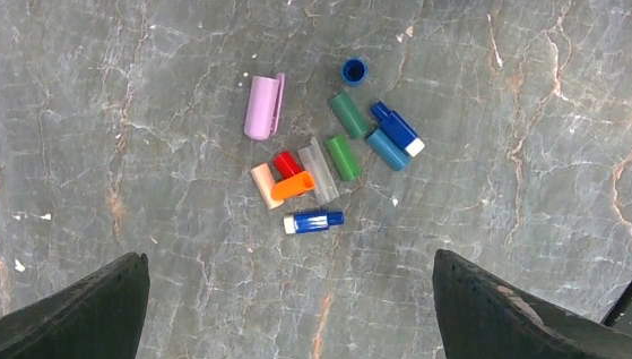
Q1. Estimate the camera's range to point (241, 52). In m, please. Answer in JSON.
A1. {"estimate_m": 0.330}

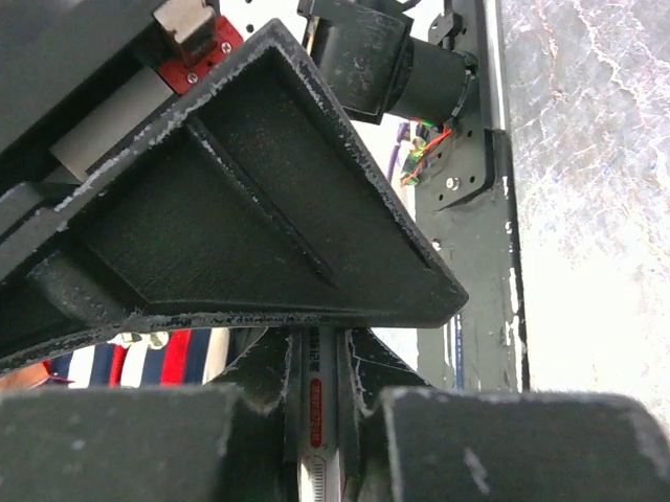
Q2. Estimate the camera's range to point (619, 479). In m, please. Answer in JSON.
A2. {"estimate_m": 0.030}

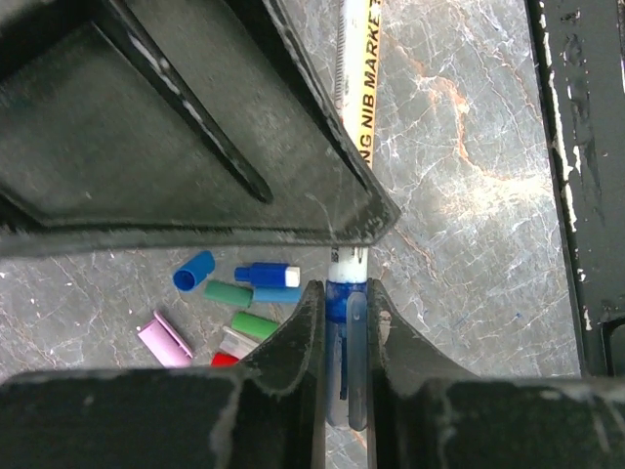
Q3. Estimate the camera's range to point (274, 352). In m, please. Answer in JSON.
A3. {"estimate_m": 0.086}

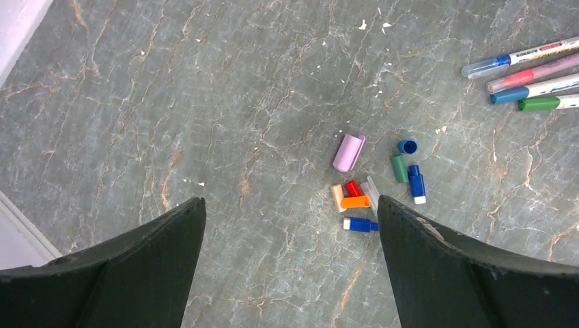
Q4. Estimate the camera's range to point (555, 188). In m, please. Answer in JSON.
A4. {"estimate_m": 0.300}

